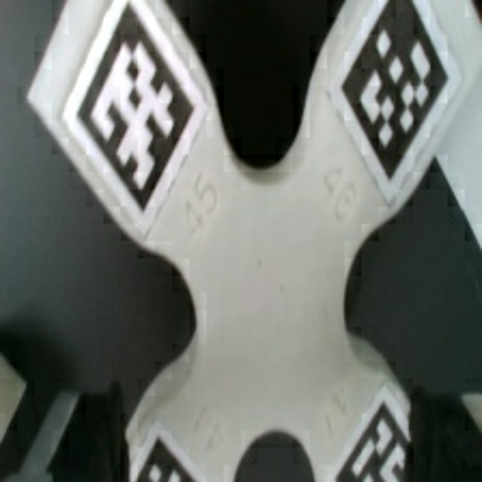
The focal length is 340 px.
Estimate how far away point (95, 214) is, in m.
0.12
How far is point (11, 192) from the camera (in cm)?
12.1
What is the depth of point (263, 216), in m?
0.09
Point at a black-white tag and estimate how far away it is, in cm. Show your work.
Position in the image: (394, 80)
Edge pixels: (343, 68), (439, 116)
Apparent size = √((439 - 343)² + (116 - 68)²) = 107 px
True size ≈ 2.7 cm
Distance from the camera = focal length · true size / apparent size = 340 · 2.7 / 107 = 8.6 cm
